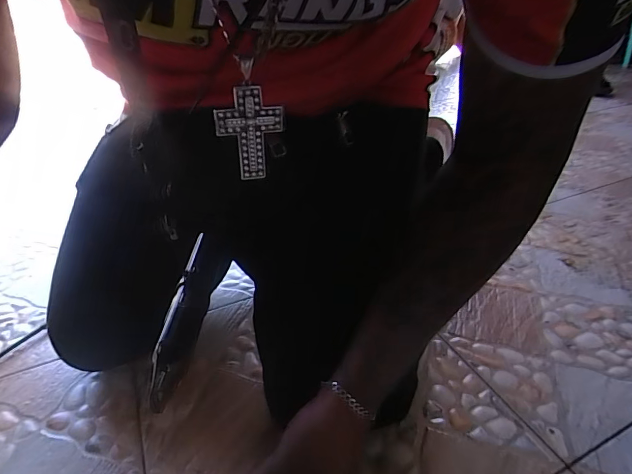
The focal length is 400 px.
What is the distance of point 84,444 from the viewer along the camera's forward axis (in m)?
0.445

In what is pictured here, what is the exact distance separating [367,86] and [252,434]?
0.390 metres

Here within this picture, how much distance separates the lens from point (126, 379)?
51.6 centimetres

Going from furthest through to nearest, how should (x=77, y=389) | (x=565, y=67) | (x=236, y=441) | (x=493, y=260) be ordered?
(x=77, y=389), (x=236, y=441), (x=493, y=260), (x=565, y=67)

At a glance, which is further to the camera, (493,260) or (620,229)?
(620,229)

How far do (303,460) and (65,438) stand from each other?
0.954 feet

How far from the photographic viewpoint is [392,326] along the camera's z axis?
0.302 meters

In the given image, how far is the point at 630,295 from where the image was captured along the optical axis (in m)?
0.576

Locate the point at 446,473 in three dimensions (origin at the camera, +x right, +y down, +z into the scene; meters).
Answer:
(0.131, 0.238, 0.403)

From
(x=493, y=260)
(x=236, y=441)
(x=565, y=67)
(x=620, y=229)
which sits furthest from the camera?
(x=620, y=229)

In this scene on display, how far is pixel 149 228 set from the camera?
1.695 feet

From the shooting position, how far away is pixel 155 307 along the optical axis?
517mm

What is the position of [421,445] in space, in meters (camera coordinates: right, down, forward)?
(0.113, 0.223, 0.428)

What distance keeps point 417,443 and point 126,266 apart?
1.327 ft

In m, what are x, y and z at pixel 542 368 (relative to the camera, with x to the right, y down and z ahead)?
(0.275, 0.160, 0.487)

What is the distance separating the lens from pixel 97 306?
1.634 ft

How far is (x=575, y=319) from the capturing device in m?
0.533

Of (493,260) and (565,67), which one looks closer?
(565,67)

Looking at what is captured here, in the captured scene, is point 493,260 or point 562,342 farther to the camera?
point 562,342

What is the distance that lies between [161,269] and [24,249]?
44.9 cm

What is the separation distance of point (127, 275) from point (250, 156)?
38.2 centimetres

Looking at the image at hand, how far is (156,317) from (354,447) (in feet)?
0.985

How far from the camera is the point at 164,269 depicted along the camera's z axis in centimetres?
52.2
